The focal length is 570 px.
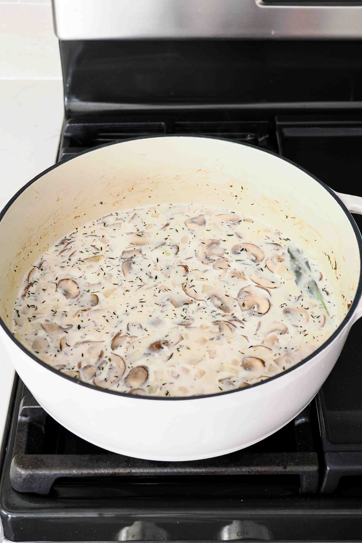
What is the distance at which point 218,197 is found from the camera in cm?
89

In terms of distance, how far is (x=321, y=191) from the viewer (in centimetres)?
72

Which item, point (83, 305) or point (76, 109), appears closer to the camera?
point (83, 305)

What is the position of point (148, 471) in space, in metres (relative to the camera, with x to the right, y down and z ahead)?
(-0.04, 0.21, 0.61)

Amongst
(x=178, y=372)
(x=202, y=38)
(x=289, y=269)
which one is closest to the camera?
(x=178, y=372)

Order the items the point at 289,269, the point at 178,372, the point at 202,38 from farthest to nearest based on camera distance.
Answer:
the point at 202,38 > the point at 289,269 > the point at 178,372

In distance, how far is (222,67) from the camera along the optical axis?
1.05m

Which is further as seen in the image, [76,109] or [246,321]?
[76,109]

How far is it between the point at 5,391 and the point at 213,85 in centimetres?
68

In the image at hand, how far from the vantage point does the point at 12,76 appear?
1209 millimetres

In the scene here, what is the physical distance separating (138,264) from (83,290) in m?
0.09

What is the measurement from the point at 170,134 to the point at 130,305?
0.27 m

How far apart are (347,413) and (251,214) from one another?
0.36 m

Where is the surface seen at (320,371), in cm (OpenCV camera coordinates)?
(13, 10, 55)

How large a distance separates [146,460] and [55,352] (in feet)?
0.56

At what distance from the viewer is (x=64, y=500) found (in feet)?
2.06

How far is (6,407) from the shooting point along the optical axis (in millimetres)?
699

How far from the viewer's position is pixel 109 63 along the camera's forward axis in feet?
3.37

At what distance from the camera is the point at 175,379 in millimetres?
651

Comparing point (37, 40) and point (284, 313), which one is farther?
point (37, 40)

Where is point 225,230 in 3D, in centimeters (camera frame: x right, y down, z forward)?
(7, -6, 87)

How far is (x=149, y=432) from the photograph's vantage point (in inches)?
20.4

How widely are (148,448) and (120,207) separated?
1.48ft
